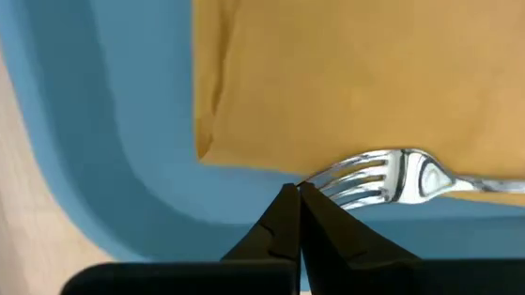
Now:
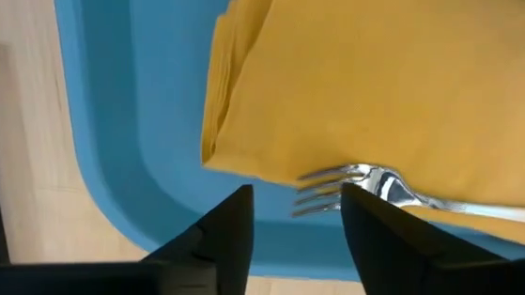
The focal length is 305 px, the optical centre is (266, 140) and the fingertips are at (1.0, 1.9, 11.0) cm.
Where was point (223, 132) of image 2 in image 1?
[219, 120]
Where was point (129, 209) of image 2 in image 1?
[113, 226]
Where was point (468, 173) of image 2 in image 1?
out of view
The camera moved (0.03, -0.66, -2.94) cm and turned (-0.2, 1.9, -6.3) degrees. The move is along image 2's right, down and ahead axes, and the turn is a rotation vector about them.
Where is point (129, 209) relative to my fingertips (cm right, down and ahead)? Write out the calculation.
Match in image 1: (113, 226)
Lens distortion: small
Corrected for the turn = (113, 226) rotated by (0.2, -1.9, 6.3) degrees = (92, 208)
Disparity in x = 92 - 129 = -37 px
Pixels from centre = 92 - 266 = -174 px
Depth = (focal length * move right - pixels from centre * move ahead) / disparity = (305 * 0.03 - (-174) * (-2.94)) / (-37) = (9.15 - 511.56) / (-37) = -502.41 / (-37) = 13.6 cm
Right of the camera = (x - centre x) * depth / focal length = (129 - 266) * 13.6 / 305 = -6.1 cm
Down from the camera = (y - centre y) * depth / focal length = (209 - 140) * 13.6 / 305 = 3.1 cm
From the fingertips = (right, down, depth) - fingertips = (-6.1, 3.1, 13.6) - (1.0, 1.9, 11.0) = (-7.1, 1.2, 2.6) cm
Between the fingers? no
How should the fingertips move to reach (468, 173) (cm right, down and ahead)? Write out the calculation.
Match in image 1: out of view, so can't triangulate
Depth by eye ~ 14.1 cm
Right of the camera = (x - centre x) * depth / focal length = (468 - 266) * 14.1 / 305 = 9.3 cm
Down from the camera = (y - centre y) * depth / focal length = (173 - 140) * 14.1 / 305 = 1.5 cm
From the fingertips = (right, down, depth) - fingertips = (9.3, 1.5, 14.1) - (1.0, 1.9, 11.0) = (8.3, -0.4, 3.1) cm
Between the fingers? no
